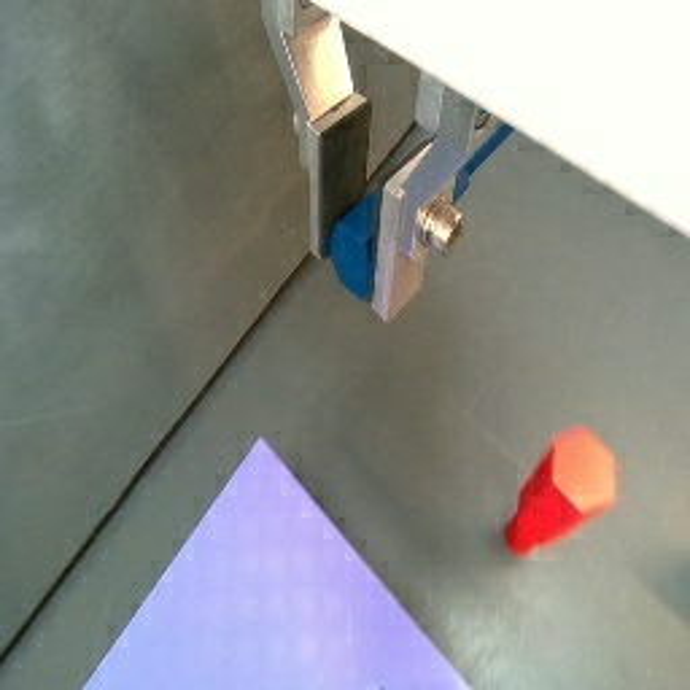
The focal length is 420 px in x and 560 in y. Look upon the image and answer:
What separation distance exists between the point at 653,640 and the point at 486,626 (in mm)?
79

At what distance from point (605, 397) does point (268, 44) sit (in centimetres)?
27.7

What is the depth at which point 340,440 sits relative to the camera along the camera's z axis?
0.267 meters

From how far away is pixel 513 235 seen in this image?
11.88 inches

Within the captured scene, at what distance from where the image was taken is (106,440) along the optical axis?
0.853ft

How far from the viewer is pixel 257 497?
0.673 ft

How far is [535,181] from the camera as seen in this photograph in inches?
12.43

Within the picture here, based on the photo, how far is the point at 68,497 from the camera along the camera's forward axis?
253 millimetres

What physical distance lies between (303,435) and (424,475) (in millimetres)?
78

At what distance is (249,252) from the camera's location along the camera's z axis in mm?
292

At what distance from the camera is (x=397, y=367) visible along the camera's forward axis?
279 millimetres

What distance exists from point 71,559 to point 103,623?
0.036 metres

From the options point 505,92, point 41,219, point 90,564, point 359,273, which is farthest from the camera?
point 90,564

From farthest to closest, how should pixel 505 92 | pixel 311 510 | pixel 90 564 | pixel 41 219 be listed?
pixel 90 564 → pixel 41 219 → pixel 311 510 → pixel 505 92

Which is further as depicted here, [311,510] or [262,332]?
[262,332]

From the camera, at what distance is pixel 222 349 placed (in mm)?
288

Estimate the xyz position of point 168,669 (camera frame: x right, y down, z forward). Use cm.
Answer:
(-7.4, 10.6, 18.4)

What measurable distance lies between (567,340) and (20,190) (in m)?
0.330

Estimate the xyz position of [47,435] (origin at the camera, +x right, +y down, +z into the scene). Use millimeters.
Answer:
(-170, 39, 246)

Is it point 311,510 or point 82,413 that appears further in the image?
point 82,413

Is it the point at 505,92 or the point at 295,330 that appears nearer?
the point at 505,92

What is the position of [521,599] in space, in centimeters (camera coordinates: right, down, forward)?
(9.8, 10.0, 22.1)
